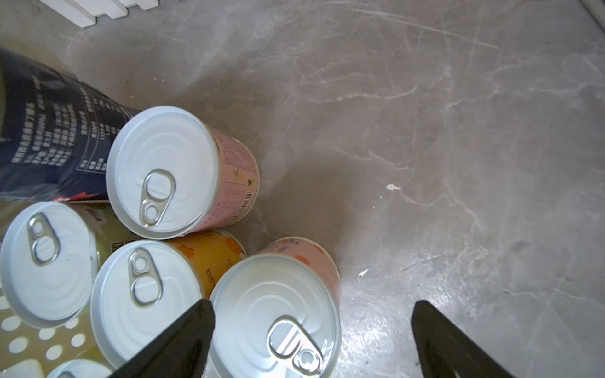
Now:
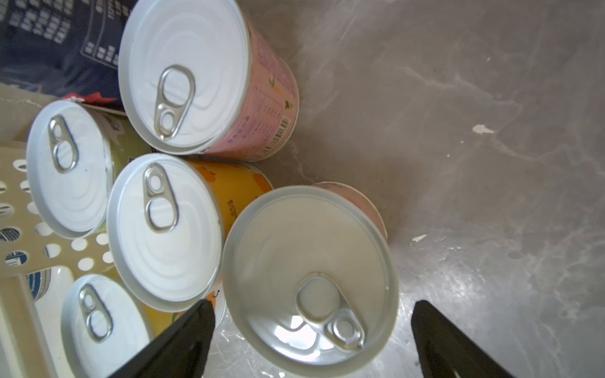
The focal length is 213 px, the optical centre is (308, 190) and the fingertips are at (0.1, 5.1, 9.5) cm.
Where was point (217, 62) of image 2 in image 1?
[192, 166]
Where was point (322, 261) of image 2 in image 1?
[285, 308]
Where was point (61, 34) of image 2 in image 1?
[62, 160]
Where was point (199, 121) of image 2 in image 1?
[180, 210]
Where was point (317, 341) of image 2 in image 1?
[287, 375]
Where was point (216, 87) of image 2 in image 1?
[193, 184]
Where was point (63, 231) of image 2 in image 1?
[37, 321]
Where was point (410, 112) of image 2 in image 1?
[343, 178]
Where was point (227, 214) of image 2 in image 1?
[206, 282]
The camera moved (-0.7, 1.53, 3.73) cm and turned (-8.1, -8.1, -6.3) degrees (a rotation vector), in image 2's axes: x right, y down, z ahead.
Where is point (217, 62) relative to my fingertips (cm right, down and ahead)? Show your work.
Match in image 1: (192, 166)
Lens distortion: small, but non-square pixels can throw off triangulation
Depth by eye ≈ 9.5 cm
Right of the camera ≈ -4.1 cm
Down from the camera ≈ -5.4 cm
Offset = (right, down, depth) − fingertips = (-4.1, -5.4, 9.5) − (0.1, 5.1, 9.5) = (-4.2, -10.5, 0.0) cm
Between the fingers? no
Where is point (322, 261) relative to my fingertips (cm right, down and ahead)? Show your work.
Match in image 1: (285, 308)
Lens distortion: small, but non-square pixels can throw off triangulation
Depth by eye ≈ 8.7 cm
Right of the camera ≈ 0.5 cm
Down from the camera ≈ 2.7 cm
Offset = (right, down, depth) − fingertips = (0.5, 2.7, 8.7) − (0.1, 5.1, 9.5) = (0.4, -2.4, -0.8) cm
Between the fingers? no
